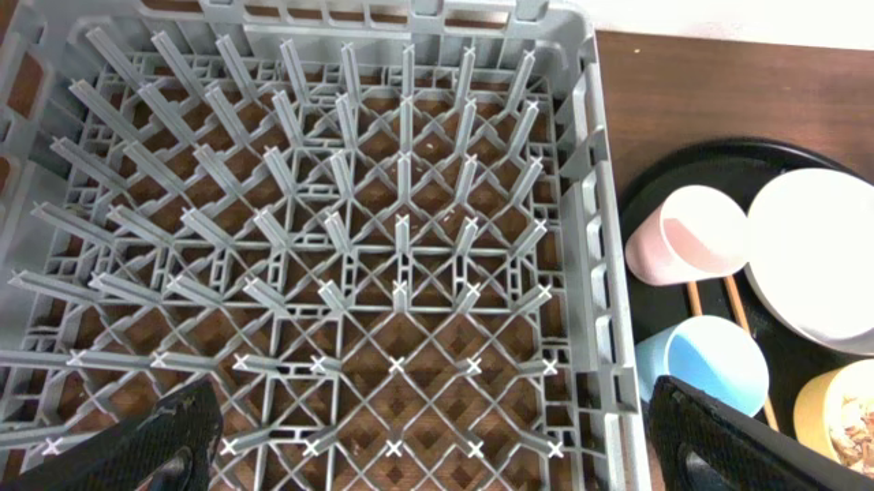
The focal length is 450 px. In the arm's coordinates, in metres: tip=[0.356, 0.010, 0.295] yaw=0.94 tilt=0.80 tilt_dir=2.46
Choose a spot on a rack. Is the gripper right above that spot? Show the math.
Rack: at (587, 273)
Going straight down, the gripper lands at: (416, 402)
Offset right in the picture: about 0.139 m
Offset up in the picture: about 0.103 m
Picture right, in the arm's axes = (cos(yaw), sin(yaw)) = (cos(0.94), sin(0.94)) = (0.590, 0.808)
Picture up, in the arm's axes = (-sin(yaw), cos(yaw)) = (-0.808, 0.590)
Move = offset right * picture right + offset up * picture up = 0.139 * (0.590, 0.808) + 0.103 * (-0.808, 0.590) = (-0.001, 0.173) m
Goal = tip + move = (0.356, 0.010) + (-0.001, 0.173) = (0.355, 0.183) m
Length of the move = sqrt((-0.001)^2 + 0.173^2) = 0.173 m
Lined up (within 0.02 m)? 0.173 >= 0.02, so no
